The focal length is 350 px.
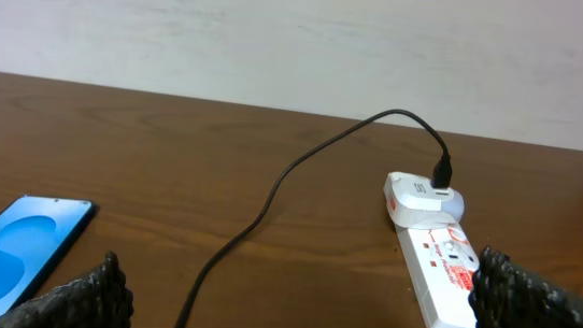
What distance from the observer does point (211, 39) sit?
568 millimetres

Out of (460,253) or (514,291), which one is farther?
(460,253)

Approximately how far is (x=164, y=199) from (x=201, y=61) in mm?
297

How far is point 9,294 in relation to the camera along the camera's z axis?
254 mm

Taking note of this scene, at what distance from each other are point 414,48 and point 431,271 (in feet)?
1.266

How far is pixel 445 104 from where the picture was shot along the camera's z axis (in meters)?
0.600

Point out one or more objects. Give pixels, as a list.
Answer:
- cable (274, 189)

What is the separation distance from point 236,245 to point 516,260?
0.946 feet

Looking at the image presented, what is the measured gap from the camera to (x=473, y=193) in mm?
460

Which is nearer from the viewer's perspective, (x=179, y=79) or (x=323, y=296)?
(x=323, y=296)

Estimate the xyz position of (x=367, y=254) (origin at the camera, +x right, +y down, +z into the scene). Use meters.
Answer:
(0.075, 0.089, 0.342)

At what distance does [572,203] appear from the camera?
18.26 inches

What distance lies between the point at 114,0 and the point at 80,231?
397mm

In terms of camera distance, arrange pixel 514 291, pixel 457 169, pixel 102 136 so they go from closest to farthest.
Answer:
1. pixel 514 291
2. pixel 102 136
3. pixel 457 169

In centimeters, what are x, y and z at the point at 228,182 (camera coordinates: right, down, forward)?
(-7.5, 2.2, 42.0)

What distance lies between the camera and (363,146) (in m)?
0.537

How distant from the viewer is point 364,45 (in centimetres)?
55.9

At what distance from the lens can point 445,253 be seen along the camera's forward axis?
31.8 cm
